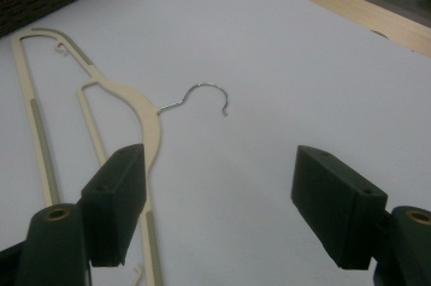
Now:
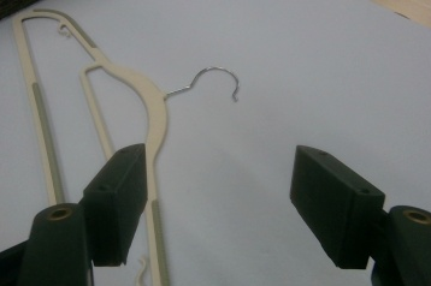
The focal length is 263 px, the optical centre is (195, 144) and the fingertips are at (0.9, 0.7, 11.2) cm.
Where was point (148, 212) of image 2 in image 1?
[143, 222]
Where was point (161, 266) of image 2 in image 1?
[156, 275]
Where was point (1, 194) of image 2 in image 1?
out of view
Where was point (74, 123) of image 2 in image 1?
[70, 137]
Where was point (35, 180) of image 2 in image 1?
[32, 192]
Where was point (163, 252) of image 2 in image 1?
[157, 262]
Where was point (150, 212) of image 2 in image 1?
[145, 223]
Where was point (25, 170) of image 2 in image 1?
[23, 182]
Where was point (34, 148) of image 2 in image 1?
[32, 161]
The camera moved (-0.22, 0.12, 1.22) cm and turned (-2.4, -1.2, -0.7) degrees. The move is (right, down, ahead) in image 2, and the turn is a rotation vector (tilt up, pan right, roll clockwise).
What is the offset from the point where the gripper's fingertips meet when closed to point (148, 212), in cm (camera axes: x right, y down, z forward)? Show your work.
Same point in image 1: (143, 222)
Lens distortion: small
With the camera's turn undone = (143, 222) rotated by (2.4, 1.2, 0.7) degrees = (148, 209)
Parallax in y = 209 - 212 = -3 px, too small to triangulate
Depth by eye ≈ 21.1 cm
Right of the camera = (x - centre x) * depth / focal length = (148 - 195) * 21.1 / 263 = -3.8 cm
Down from the camera = (y - centre y) * depth / focal length = (212 - 144) * 21.1 / 263 = 5.5 cm
From the fingertips = (right, down, depth) - fingertips = (-3.8, 5.5, 21.1) - (0.9, 0.7, 11.2) = (-4.7, 4.8, 9.9) cm
Between the fingers? no
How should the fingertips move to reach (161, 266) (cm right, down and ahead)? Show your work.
Same point in image 1: (156, 275)
Lens distortion: small
With the camera's turn undone = (156, 275) rotated by (2.4, 1.2, 0.7) degrees = (161, 261)
Parallax in y = 261 - 266 = -5 px, too small to triangulate
Depth by eye ≈ 19.2 cm
Right of the camera = (x - centre x) * depth / focal length = (161 - 195) * 19.2 / 263 = -2.5 cm
Down from the camera = (y - centre y) * depth / focal length = (266 - 144) * 19.2 / 263 = 8.9 cm
From the fingertips = (right, down, depth) - fingertips = (-2.5, 8.9, 19.2) - (0.9, 0.7, 11.2) = (-3.4, 8.2, 8.0) cm
Between the fingers? no
